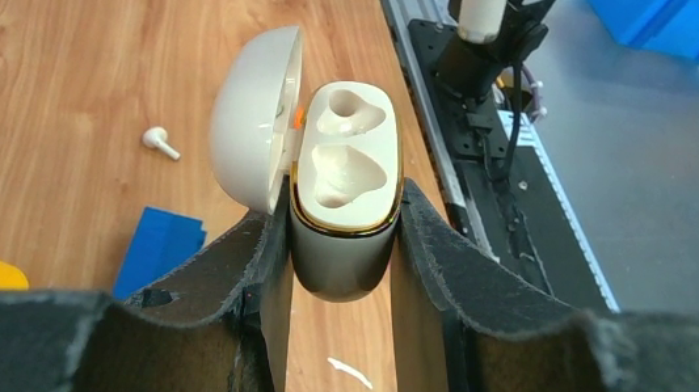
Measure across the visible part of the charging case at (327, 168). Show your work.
Real size ≈ 4.9 cm
Endpoints: (236, 59), (391, 245)
Size in pixels = √((391 - 236)² + (245 - 59)²) = 242 px
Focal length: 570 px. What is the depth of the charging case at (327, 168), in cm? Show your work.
Distance from the camera = focal length × real size / size in pixels = 570 × 4.9 / 242 = 11.5 cm
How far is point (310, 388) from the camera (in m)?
0.356
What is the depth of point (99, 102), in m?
0.447
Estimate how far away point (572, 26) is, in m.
0.801
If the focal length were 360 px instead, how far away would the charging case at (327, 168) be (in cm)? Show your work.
Distance from the camera = focal length × real size / size in pixels = 360 × 4.9 / 242 = 7.3 cm
